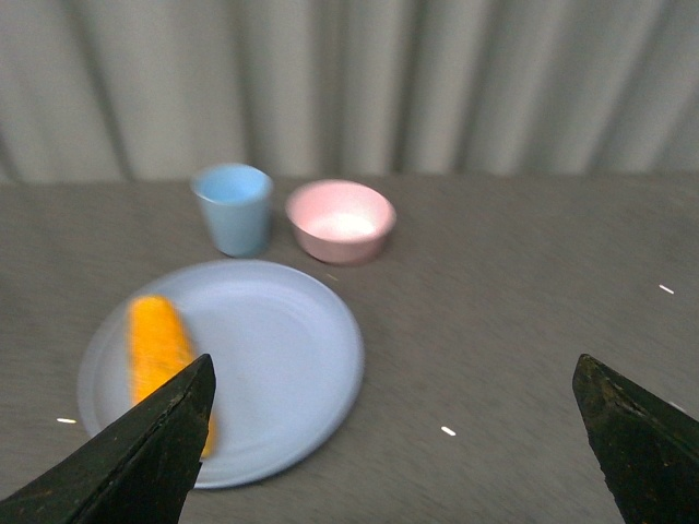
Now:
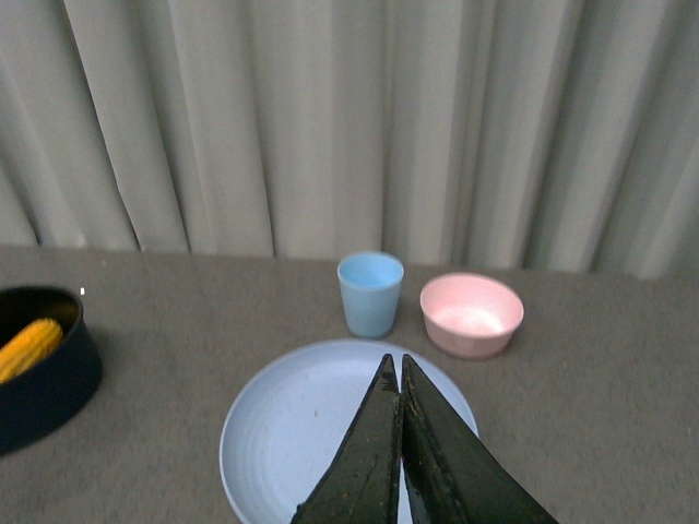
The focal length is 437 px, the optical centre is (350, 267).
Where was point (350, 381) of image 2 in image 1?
[223, 302]
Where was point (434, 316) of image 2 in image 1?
[305, 227]
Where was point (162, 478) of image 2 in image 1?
[15, 436]
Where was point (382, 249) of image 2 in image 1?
[250, 163]
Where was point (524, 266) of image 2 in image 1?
[395, 170]
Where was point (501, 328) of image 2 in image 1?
[374, 232]
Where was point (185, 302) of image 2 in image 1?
[19, 242]
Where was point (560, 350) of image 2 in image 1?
[428, 247]
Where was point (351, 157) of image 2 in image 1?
[198, 57]
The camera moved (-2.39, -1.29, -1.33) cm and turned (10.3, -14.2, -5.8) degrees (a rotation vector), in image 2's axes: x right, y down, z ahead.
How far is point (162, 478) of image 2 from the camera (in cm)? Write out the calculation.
Same point in image 1: (15, 436)
Lens distortion: small
With the camera's turn undone = (15, 436) rotated by (-10.3, 14.2, 5.8) degrees = (127, 472)
Disparity in x = 127 - 162 = -35 px
Pixels from centre = 127 - 350 = -223 px
Depth = (focal length × move right - pixels from centre × move ahead) / disparity = (437 × (-2.39) - (-223) × (-1.33)) / (-35) = (-1044.43 - 296.59) / (-35) = -1341.02 / (-35) = 38.3 cm
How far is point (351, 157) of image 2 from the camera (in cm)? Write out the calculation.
Same point in image 1: (198, 57)
Lens distortion: small
With the camera's turn undone = (198, 57) rotated by (-10.3, 14.2, 5.8) degrees = (333, 147)
Disparity in x = 333 - 351 = -18 px
Pixels from centre = 333 - 350 = -17 px
Depth = (focal length × move right - pixels from centre × move ahead) / disparity = (437 × (-2.39) - (-17) × (-1.33)) / (-18) = (-1044.43 - 22.61) / (-18) = -1067.04 / (-18) = 59.3 cm
